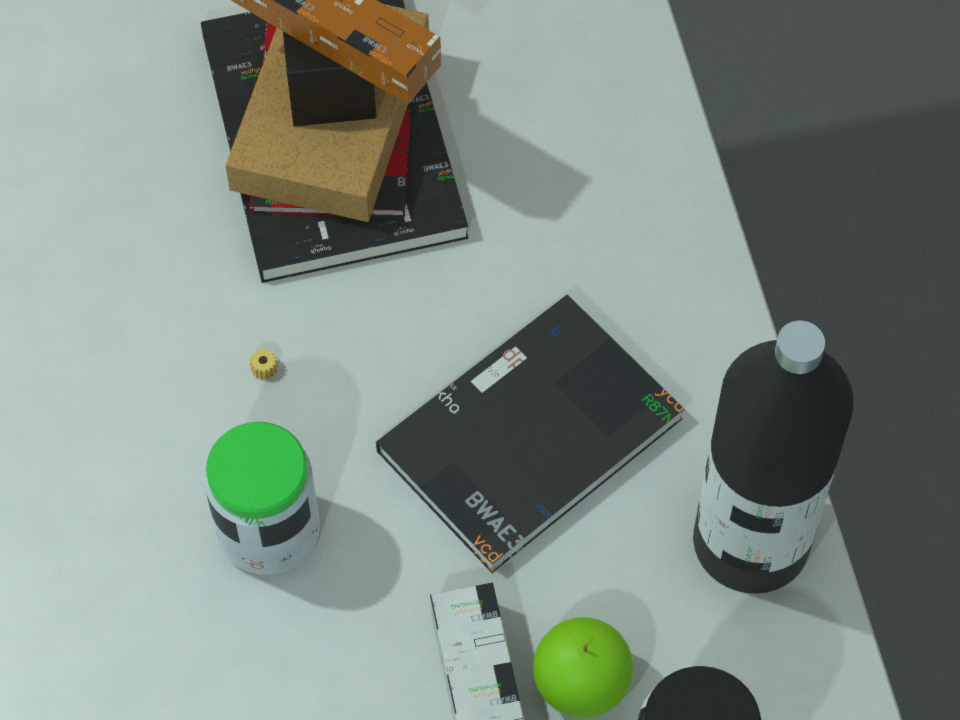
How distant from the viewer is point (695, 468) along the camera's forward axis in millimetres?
1815

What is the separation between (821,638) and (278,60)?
62.6cm

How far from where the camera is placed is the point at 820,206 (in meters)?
2.80

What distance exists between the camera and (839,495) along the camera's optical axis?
2622mm

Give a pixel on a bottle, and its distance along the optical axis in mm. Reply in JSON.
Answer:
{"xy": [771, 460], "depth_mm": 1570}

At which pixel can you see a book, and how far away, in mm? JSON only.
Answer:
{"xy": [529, 432], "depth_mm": 1809}

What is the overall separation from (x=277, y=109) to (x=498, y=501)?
0.36m

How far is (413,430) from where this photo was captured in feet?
5.94

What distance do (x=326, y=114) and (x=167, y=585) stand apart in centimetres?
38.9

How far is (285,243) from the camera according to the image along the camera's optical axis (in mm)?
1886

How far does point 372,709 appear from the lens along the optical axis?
172.4 cm

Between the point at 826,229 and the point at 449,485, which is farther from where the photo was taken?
the point at 826,229

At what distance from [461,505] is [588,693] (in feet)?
0.62

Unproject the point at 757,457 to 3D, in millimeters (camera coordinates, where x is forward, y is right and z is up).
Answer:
(1573, 183, -64)

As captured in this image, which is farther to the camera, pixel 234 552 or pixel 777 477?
pixel 234 552

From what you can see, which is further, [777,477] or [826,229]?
[826,229]

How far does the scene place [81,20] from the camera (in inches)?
79.17

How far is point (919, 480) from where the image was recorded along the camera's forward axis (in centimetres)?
263.0

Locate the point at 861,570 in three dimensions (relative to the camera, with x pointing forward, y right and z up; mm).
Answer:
(2580, 412, -228)
